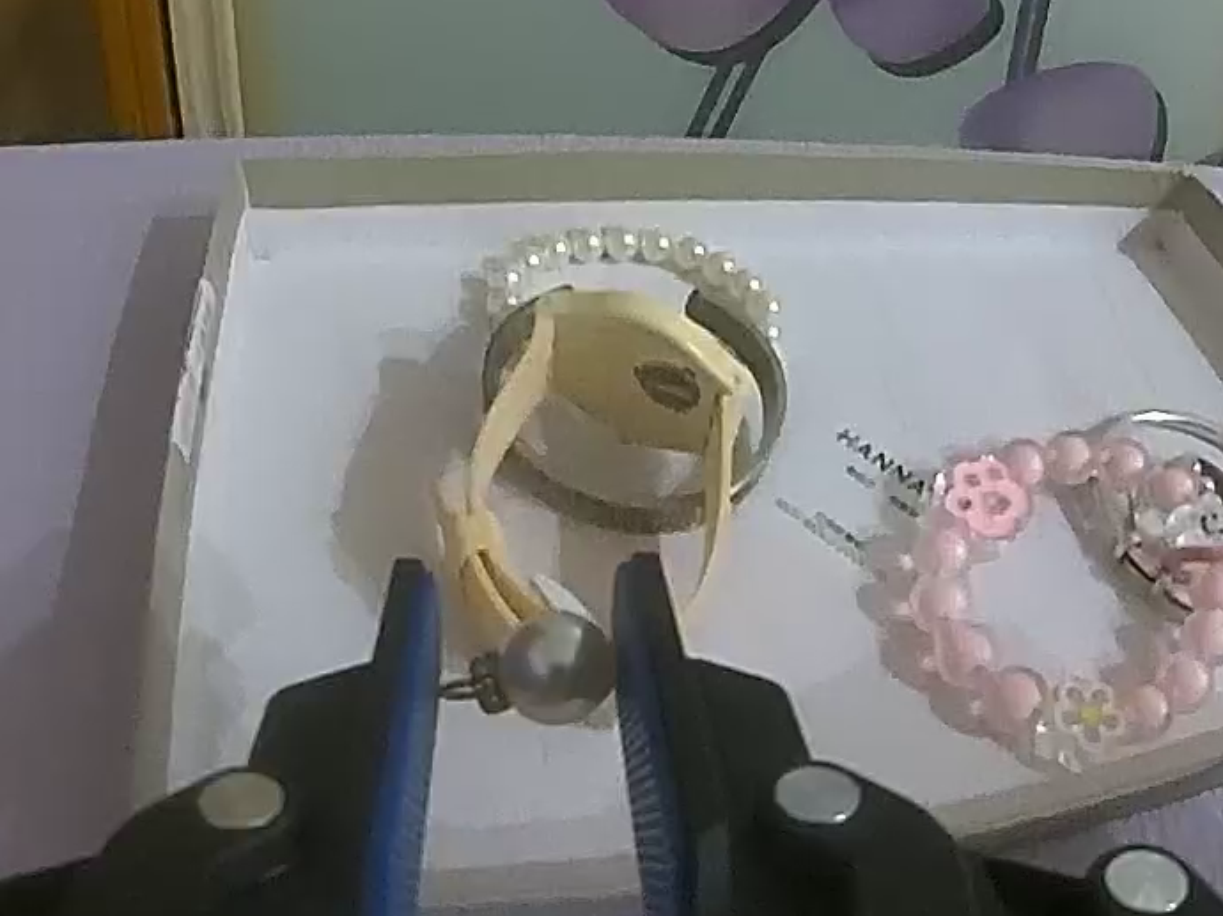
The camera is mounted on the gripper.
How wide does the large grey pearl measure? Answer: Roughly 0.013 meters
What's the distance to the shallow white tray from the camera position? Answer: Roughly 0.288 meters
